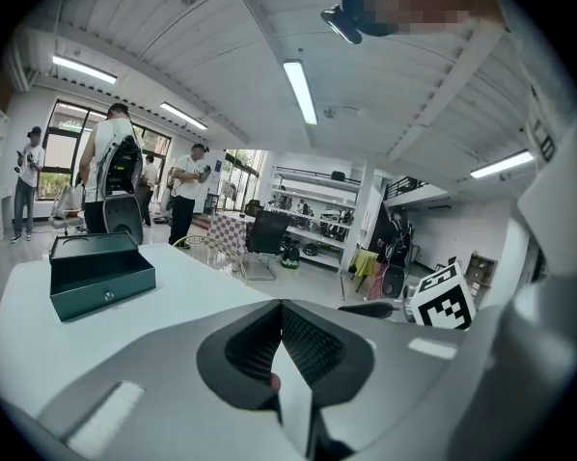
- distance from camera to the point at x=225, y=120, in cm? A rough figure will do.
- 282 cm
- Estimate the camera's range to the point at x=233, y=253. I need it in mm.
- 1940 mm
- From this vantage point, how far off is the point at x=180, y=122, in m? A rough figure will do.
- 2.92 m
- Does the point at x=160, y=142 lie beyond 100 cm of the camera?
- yes
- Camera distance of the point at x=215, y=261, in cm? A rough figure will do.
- 220 cm
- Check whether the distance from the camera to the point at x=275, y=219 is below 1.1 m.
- no
